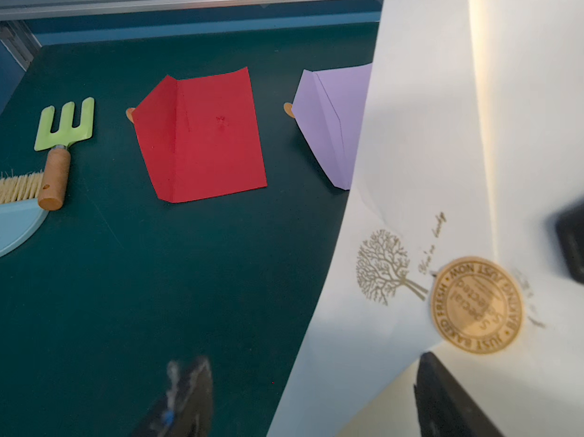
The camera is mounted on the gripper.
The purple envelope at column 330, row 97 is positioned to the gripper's right.
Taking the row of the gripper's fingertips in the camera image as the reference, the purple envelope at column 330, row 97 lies above it.
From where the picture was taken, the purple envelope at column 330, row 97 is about 0.45 m away.
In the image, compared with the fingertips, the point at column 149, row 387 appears lower.
